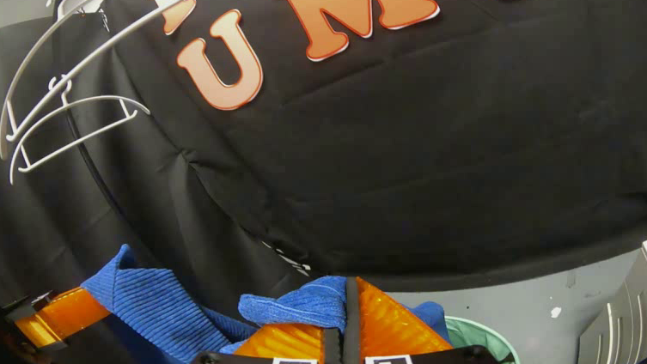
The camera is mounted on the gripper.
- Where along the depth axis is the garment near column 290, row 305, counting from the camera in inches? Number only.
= 4.5
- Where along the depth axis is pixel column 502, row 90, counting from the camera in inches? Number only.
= 22.3
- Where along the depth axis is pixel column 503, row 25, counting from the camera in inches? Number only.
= 18.3
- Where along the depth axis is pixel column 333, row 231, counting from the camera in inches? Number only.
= 40.4
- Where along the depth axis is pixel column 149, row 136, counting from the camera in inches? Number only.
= 34.9
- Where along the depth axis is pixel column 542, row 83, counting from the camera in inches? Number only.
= 20.0
